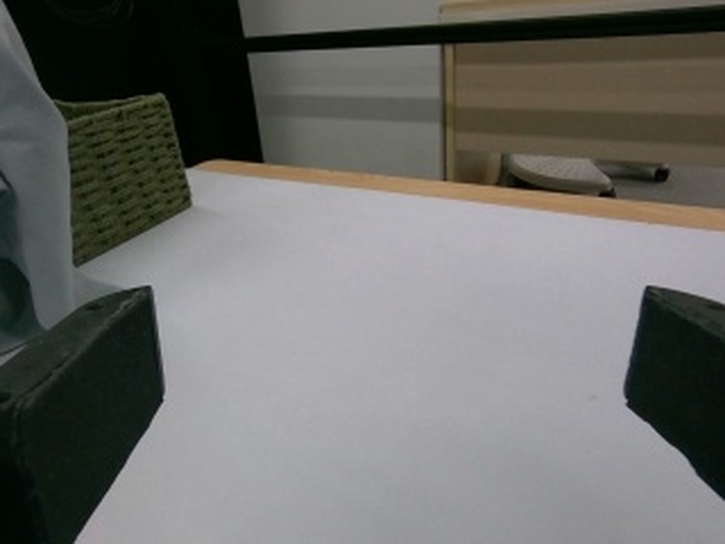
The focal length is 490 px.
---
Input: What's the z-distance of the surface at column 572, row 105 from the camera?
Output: 134.9 centimeters
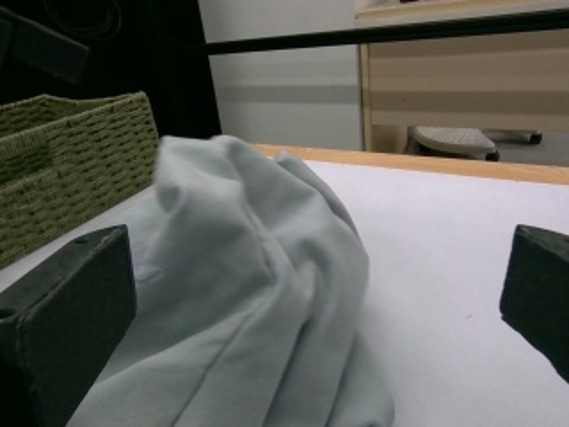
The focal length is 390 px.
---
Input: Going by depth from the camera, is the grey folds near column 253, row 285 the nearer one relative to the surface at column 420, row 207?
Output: yes
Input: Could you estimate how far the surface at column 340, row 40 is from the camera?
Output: 115.7 centimeters
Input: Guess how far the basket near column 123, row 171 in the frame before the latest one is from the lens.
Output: 45.4 centimeters
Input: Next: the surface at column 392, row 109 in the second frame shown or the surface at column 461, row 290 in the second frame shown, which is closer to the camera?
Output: the surface at column 461, row 290 in the second frame shown
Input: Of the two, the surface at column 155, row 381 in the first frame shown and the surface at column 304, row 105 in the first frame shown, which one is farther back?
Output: the surface at column 304, row 105 in the first frame shown
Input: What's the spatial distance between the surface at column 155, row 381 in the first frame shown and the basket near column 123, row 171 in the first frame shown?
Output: 42.8 centimeters
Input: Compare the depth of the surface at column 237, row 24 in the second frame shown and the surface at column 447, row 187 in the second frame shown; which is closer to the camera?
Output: the surface at column 447, row 187 in the second frame shown
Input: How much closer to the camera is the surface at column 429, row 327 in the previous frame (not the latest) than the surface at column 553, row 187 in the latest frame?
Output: 7.1 centimeters
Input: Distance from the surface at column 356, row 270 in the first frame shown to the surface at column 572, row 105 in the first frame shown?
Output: 121.3 centimeters
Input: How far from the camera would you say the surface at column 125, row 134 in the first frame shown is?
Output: 44.9 centimeters
